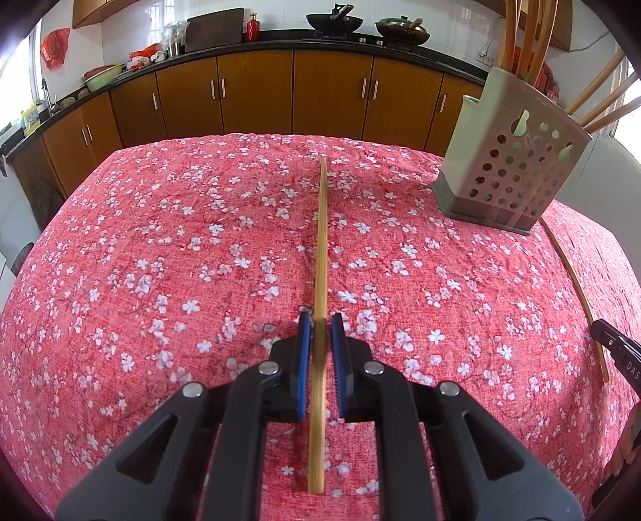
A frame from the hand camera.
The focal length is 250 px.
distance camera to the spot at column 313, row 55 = 835 mm
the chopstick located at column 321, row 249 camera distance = 156 mm
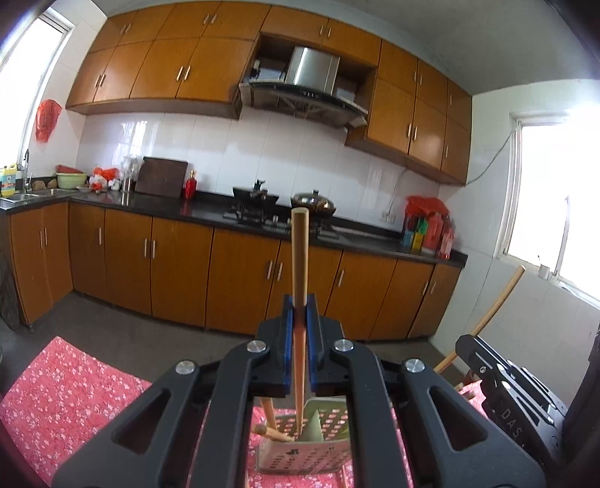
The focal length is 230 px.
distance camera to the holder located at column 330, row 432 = 229 mm
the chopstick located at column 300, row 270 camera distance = 101 mm
